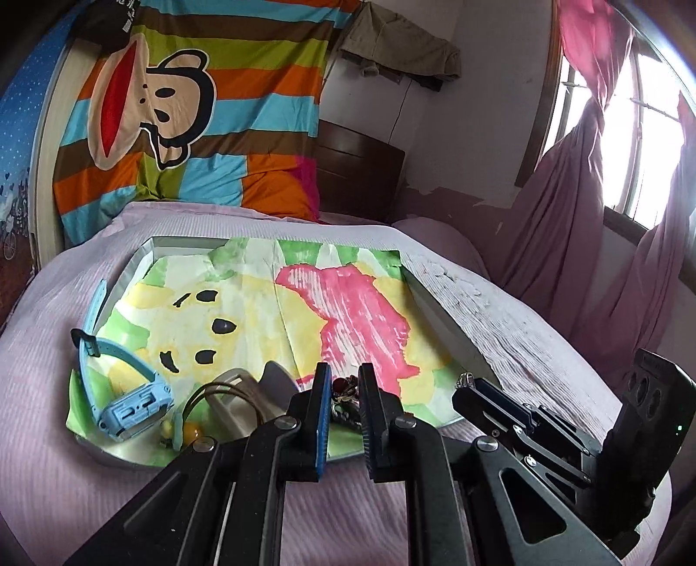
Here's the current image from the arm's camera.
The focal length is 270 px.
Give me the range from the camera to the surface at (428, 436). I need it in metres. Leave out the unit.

0.066

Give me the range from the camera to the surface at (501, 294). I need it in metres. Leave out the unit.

0.460

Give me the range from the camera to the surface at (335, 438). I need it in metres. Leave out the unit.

0.171

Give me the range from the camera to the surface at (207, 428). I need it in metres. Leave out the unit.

0.130

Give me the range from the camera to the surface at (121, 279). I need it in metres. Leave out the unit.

0.177

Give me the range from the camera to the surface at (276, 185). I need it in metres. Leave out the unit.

1.052

